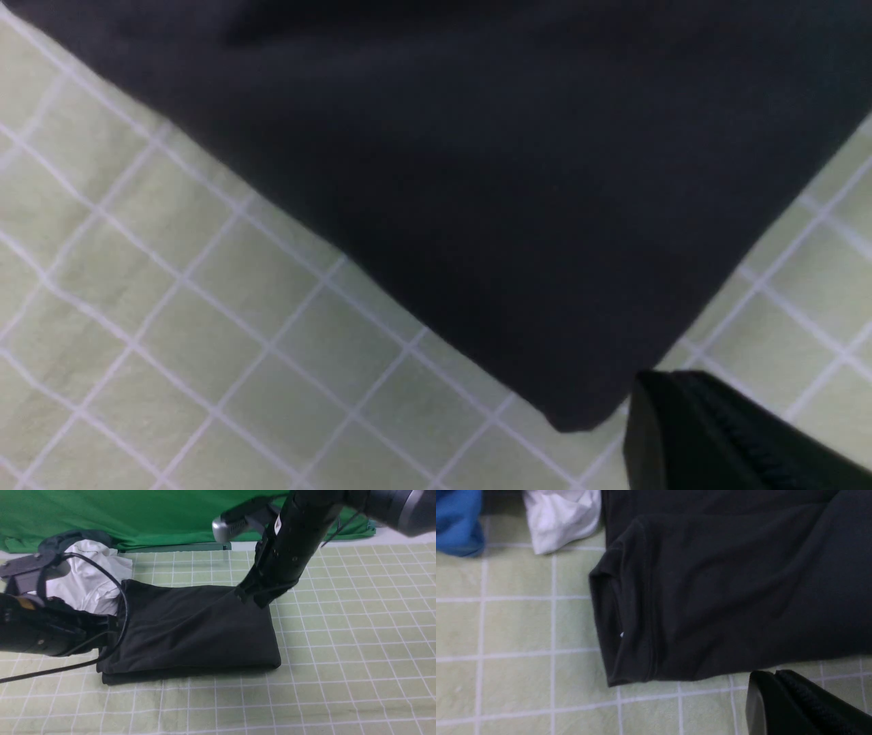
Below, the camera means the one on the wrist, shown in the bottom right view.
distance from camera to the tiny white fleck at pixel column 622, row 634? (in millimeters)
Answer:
208 millimeters
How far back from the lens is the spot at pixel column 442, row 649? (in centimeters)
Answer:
20.5 centimeters
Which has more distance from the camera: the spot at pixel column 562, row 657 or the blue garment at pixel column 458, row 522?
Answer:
The spot at pixel column 562, row 657
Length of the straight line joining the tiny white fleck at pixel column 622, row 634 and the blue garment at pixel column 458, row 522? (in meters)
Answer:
0.122 meters
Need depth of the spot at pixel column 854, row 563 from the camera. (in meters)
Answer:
0.271 meters
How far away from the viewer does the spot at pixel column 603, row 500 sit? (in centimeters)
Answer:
25.1 centimeters
